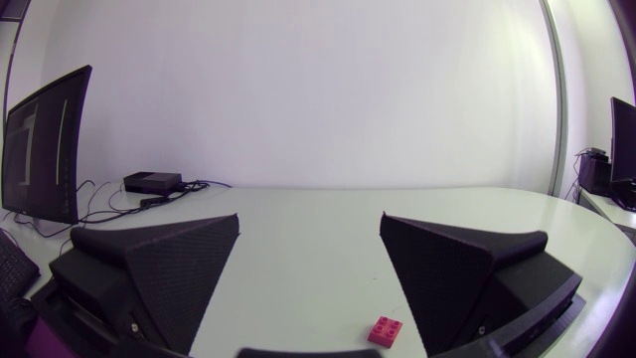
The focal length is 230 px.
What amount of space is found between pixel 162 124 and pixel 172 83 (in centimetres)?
17.6

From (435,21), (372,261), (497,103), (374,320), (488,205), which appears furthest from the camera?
(497,103)

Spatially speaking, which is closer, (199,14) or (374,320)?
(374,320)

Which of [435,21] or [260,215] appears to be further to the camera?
[435,21]

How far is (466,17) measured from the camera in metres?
0.639

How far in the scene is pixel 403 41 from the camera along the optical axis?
0.690 m

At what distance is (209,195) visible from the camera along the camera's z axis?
2.359 ft

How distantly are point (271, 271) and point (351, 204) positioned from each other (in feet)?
1.223

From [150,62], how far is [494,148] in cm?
155.1

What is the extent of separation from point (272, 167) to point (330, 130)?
0.242 meters

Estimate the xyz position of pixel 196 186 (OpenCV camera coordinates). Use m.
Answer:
(-0.425, 0.095, 0.789)

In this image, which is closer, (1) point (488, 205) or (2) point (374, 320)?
(2) point (374, 320)

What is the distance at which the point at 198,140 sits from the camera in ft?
2.603

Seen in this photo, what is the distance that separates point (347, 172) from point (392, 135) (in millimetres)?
209

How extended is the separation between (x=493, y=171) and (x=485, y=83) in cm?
39.6

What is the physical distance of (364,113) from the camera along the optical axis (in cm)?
75.3

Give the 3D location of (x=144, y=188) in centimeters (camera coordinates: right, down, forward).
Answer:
(-60.1, 9.9, 67.3)

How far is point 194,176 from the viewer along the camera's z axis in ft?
2.704

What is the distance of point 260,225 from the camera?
1.721ft

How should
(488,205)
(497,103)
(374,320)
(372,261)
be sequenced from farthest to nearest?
1. (497,103)
2. (488,205)
3. (372,261)
4. (374,320)

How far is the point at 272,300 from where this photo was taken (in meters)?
0.279

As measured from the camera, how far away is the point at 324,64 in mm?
723

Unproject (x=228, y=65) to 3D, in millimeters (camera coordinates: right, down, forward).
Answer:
(-287, -349, 731)
